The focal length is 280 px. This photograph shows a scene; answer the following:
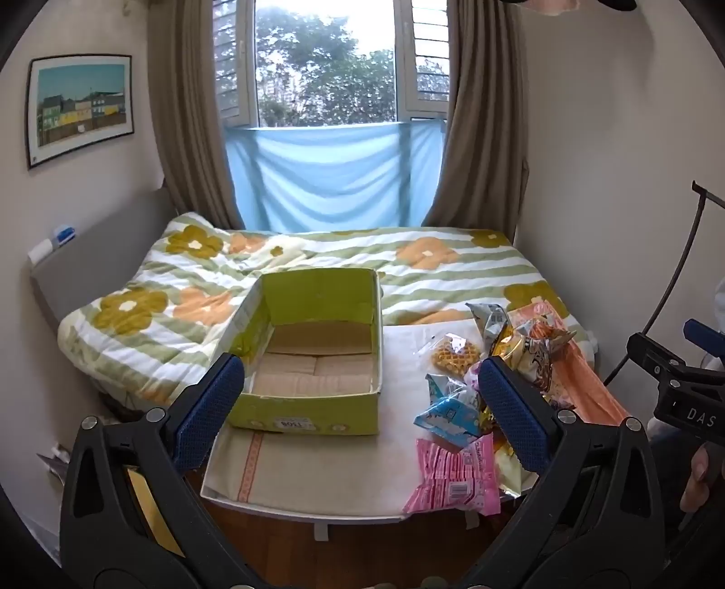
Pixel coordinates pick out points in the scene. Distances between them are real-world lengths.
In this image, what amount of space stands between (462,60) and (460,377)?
1476mm

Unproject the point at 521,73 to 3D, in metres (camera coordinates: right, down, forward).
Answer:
(0.880, -1.129, 1.037)

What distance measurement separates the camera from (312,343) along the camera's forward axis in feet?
1.84

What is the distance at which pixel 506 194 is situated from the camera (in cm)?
142.3

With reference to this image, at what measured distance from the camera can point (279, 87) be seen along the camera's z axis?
4.342 ft

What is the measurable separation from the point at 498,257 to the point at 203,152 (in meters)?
1.67

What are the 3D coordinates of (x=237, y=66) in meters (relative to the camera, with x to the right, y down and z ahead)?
(-0.751, -1.279, 1.202)

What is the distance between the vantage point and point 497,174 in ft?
4.56

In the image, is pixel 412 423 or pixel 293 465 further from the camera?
pixel 412 423

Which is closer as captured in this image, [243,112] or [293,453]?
[293,453]

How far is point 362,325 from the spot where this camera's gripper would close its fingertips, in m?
0.47

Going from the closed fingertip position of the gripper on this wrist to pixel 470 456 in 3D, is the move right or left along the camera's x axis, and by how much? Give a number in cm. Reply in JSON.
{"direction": "right", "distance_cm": 13.7}

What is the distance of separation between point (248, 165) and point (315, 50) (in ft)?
2.71

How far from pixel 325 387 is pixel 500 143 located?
59.22 inches

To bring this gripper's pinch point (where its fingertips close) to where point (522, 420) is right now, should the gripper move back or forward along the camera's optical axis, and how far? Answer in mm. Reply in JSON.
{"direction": "back", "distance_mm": 57}

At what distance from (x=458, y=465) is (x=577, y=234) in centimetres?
112.4

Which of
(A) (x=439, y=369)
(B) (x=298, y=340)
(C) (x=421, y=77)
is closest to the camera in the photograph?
(A) (x=439, y=369)

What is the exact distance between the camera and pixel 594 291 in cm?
83.0

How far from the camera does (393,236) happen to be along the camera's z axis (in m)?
1.38

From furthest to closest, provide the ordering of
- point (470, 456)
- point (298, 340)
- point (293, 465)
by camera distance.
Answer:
point (298, 340) > point (293, 465) > point (470, 456)

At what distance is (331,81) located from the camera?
132.9 centimetres

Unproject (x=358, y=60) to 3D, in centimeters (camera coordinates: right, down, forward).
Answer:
(-2.1, -126.9, 126.5)

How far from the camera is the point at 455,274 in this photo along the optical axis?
3.632 ft

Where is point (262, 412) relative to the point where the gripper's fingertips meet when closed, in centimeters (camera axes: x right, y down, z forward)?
(-13.5, 14.9, 20.2)

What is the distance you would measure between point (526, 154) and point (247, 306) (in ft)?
5.08

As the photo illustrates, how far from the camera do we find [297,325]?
1.974 ft
